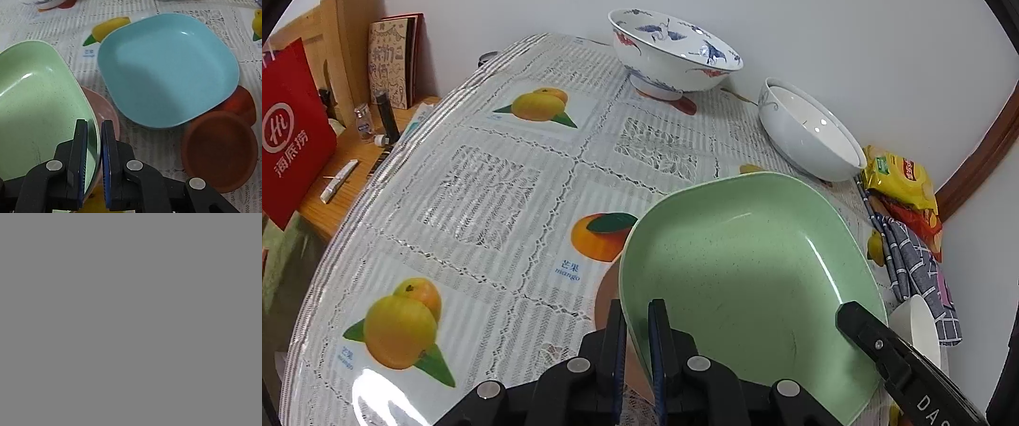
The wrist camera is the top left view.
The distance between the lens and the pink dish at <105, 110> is 7.3 inches.
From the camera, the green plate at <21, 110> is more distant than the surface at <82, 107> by 0.8 inches.
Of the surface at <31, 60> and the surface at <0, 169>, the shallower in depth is the surface at <0, 169>.
